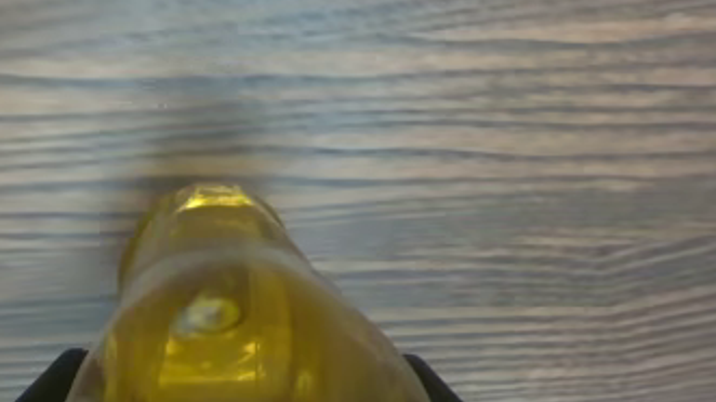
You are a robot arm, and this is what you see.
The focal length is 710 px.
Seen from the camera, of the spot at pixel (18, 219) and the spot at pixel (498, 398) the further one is the spot at pixel (498, 398).
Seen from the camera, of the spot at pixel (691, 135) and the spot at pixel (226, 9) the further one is the spot at pixel (691, 135).
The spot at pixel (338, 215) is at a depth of 22.3 centimeters.
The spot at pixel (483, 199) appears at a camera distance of 23.3 centimeters.
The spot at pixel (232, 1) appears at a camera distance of 20.8 centimeters.
